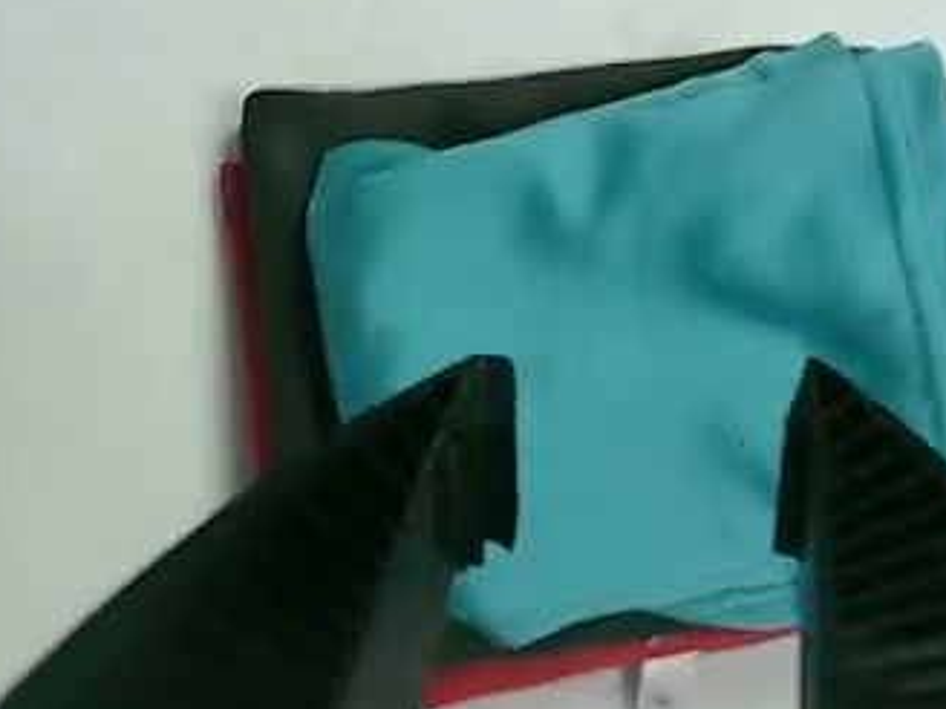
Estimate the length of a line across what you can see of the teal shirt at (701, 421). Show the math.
Physical size: about 12.4 cm
Edge pixels: (629, 96), (747, 627)
Size in pixels = sqrt((747 - 629)^2 + (627 - 96)^2) = 544 px
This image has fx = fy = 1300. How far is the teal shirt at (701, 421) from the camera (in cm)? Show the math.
Depth = focal length * physical size / size in pixels = 1300 * 12.4 / 544 = 29.6 cm
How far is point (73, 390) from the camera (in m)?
0.329
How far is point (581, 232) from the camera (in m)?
0.300
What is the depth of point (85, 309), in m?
0.336
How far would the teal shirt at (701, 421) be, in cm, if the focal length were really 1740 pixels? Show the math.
Depth = focal length * physical size / size in pixels = 1740 * 12.4 / 544 = 39.7 cm
